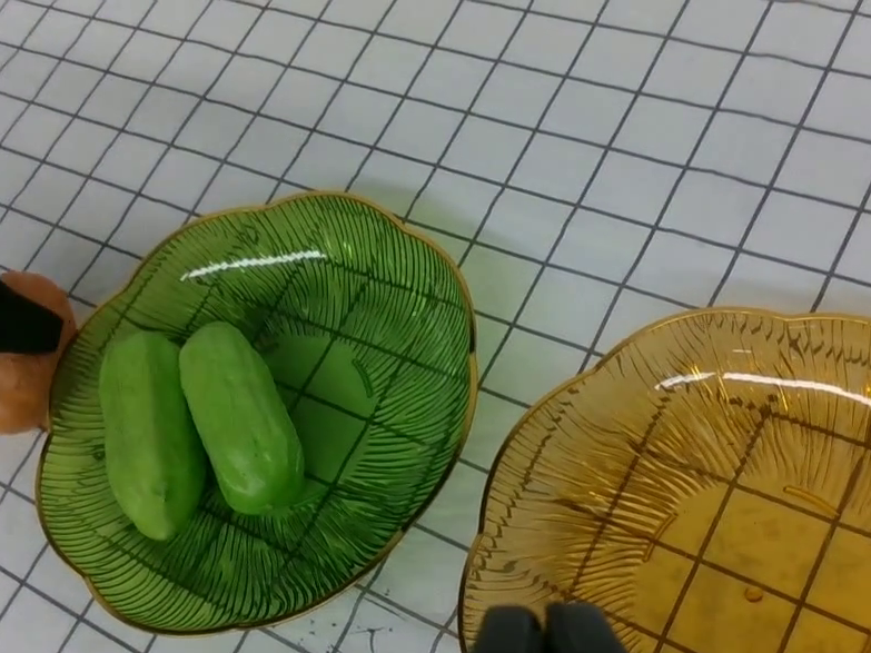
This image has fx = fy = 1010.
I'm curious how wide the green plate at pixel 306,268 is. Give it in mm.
245 millimetres
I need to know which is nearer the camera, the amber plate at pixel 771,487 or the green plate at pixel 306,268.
the amber plate
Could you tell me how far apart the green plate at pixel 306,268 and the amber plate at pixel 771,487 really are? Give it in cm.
28.8 centimetres
